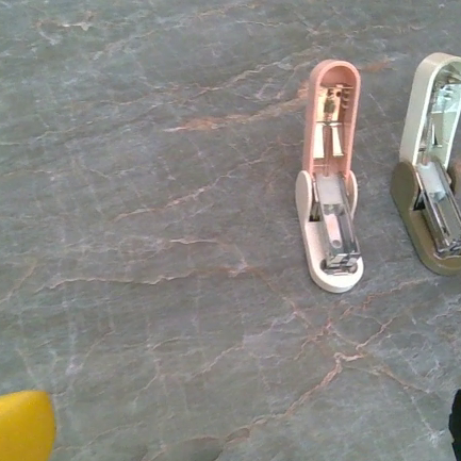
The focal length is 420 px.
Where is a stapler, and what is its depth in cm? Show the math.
Location: (424, 186)
Opposite edges: (429, 55), (433, 271)
Span in the image = sqrt((433 - 429)^2 + (271 - 55)^2) = 216 px
Physical span ≈ 11.0 cm
Distance from the camera = focal length * physical span / span in the image = 420 * 11.0 / 216 = 21.4 cm
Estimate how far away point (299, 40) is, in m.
0.310
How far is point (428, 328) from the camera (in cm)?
21.3
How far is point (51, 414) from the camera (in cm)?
9.6
